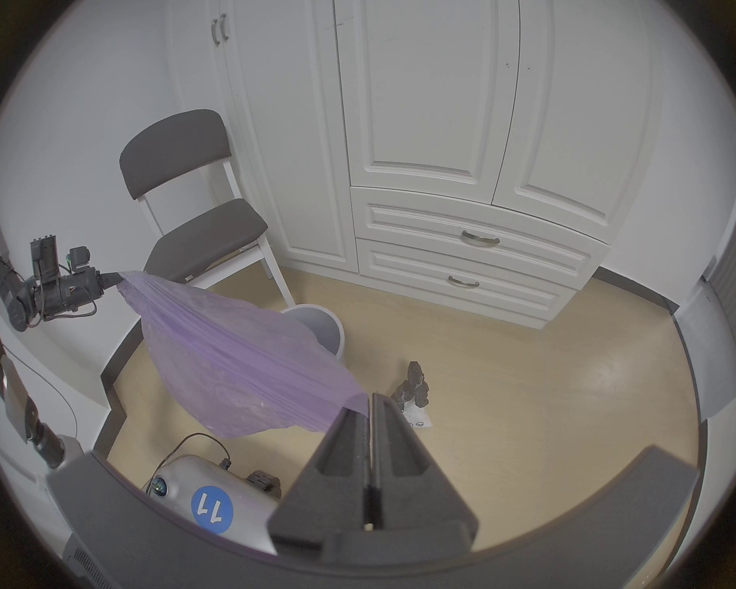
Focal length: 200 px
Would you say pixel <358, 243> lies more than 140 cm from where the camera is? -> no
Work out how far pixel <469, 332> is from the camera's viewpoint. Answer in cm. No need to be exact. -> 72 cm
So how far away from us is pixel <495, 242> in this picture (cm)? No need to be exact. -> 51 cm
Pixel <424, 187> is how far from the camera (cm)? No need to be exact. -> 49 cm
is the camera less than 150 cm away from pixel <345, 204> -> yes
